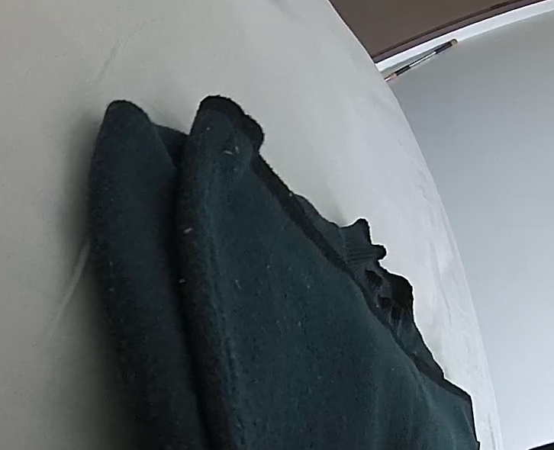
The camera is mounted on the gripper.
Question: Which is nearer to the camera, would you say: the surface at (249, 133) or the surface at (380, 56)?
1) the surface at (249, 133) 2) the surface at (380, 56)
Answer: 1

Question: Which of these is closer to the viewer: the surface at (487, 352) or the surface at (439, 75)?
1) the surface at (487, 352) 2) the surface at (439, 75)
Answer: 1

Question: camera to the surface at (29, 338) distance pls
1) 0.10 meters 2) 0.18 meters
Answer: 1

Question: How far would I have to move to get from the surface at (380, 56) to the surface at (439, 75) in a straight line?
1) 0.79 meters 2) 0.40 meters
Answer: 2

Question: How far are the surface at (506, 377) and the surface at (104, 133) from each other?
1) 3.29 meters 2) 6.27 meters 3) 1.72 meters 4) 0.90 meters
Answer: 3

